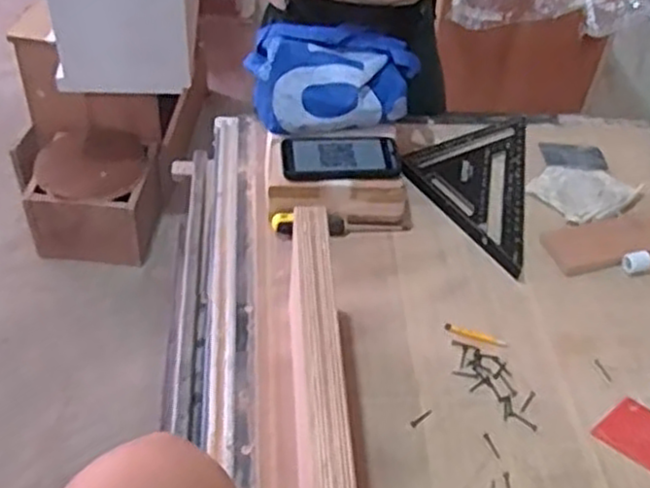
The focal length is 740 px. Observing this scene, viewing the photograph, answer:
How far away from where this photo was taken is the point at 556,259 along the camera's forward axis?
1082 mm

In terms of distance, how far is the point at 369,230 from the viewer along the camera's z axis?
1.10 meters

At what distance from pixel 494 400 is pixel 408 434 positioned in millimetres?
120

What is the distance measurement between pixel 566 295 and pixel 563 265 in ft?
0.18

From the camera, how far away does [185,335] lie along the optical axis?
1089 mm

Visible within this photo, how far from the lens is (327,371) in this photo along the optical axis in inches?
28.28

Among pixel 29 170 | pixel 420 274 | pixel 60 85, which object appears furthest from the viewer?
pixel 29 170

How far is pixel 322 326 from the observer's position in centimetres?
76.3

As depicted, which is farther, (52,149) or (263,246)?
(52,149)

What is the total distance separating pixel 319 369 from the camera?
726mm

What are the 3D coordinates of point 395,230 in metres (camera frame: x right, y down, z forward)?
(0.106, -0.020, 1.108)

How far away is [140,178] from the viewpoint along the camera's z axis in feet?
5.92

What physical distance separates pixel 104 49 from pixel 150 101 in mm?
287

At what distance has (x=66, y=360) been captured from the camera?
1.69 m

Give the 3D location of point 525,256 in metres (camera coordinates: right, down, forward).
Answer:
(0.291, 0.018, 1.077)

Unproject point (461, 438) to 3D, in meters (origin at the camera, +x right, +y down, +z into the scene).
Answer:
(0.162, 0.230, 0.875)

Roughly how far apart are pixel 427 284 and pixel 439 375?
0.15m

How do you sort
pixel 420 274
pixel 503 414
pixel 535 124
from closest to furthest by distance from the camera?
1. pixel 503 414
2. pixel 420 274
3. pixel 535 124

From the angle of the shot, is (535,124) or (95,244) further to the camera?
(95,244)

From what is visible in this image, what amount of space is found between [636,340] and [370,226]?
1.315ft

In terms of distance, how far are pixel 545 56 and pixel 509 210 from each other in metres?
1.01

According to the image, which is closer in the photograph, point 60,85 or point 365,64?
point 365,64

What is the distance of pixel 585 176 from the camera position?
3.944 feet
